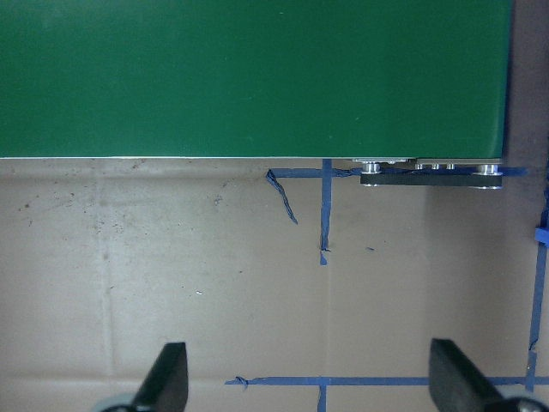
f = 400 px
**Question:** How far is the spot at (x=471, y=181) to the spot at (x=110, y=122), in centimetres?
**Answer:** 32.8 centimetres.

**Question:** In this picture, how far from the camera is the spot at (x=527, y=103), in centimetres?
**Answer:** 41.5 centimetres.

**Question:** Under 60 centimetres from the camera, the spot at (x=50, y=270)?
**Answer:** Yes.

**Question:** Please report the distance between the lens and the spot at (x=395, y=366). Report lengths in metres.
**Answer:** 0.455 metres.

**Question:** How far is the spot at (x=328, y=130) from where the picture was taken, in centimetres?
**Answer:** 35.4 centimetres.

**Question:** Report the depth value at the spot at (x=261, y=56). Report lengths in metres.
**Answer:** 0.348 metres.

